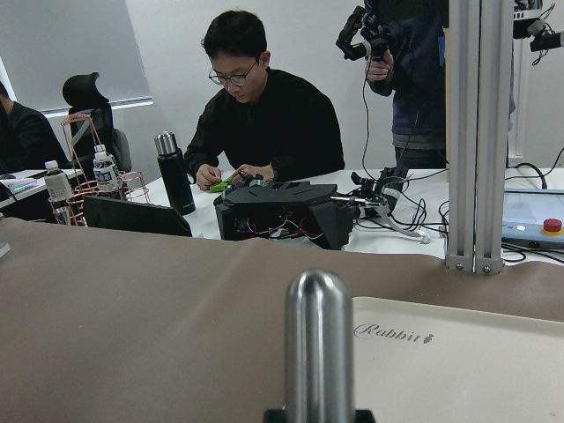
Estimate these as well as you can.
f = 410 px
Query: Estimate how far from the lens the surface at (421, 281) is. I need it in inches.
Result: 21.5
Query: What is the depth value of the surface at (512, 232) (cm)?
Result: 78.4
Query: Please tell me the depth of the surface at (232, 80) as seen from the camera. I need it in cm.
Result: 141.0
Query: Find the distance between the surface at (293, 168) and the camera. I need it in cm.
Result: 136.2
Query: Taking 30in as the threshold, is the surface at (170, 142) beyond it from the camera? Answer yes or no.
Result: Yes.
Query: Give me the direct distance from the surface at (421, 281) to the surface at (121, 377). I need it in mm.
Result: 394
